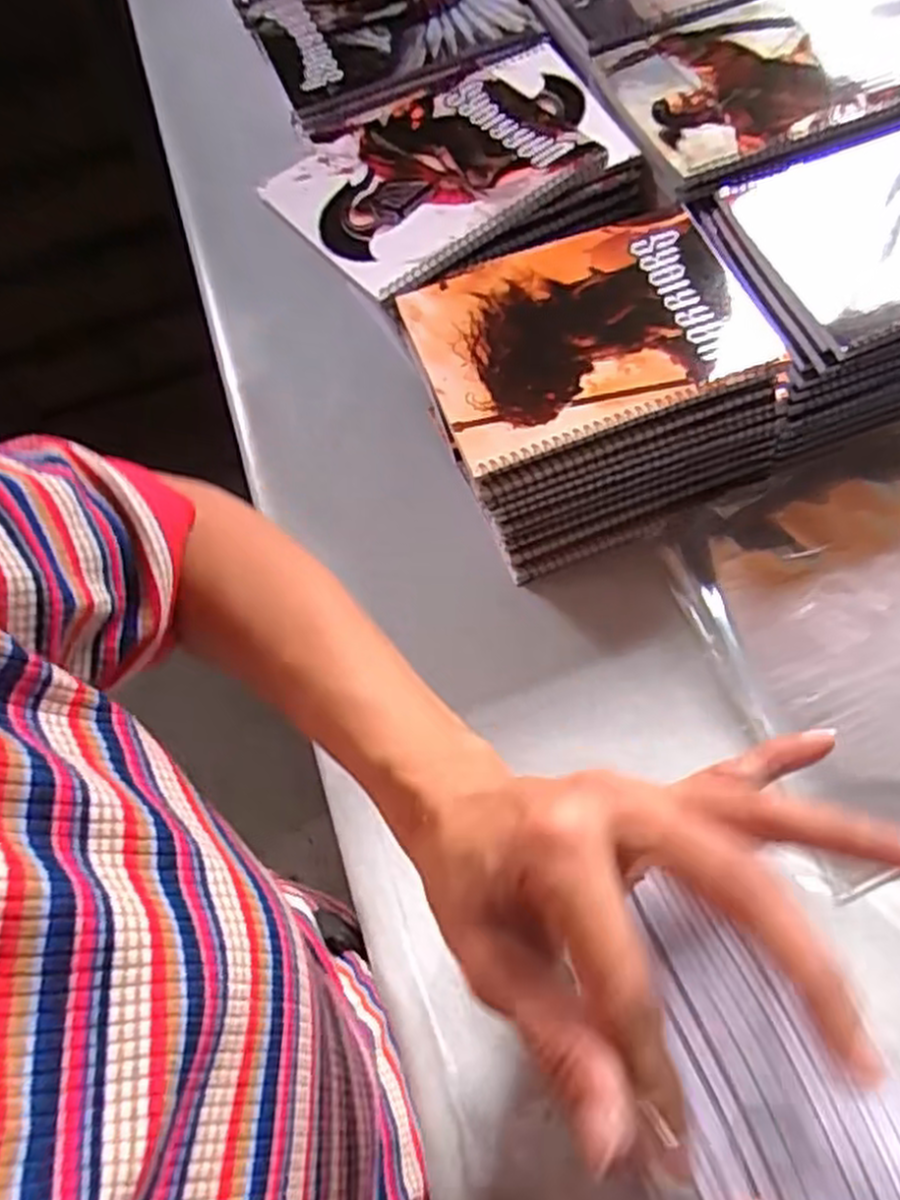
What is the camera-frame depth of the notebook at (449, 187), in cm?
54.3
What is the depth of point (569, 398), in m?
0.465
